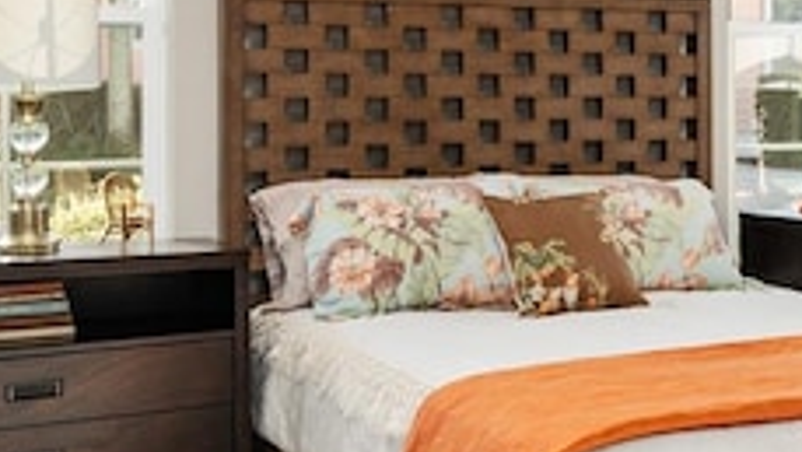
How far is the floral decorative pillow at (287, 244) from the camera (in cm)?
381.6
